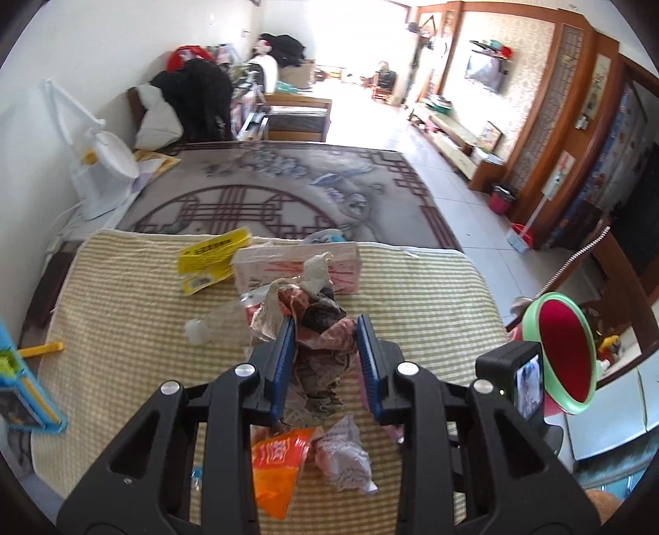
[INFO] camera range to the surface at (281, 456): 5.9 in
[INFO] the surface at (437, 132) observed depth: 108.3 in
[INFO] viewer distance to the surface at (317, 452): 7.2 in
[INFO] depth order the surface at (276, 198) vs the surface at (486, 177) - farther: the surface at (486, 177)
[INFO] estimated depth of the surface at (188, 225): 15.9 in
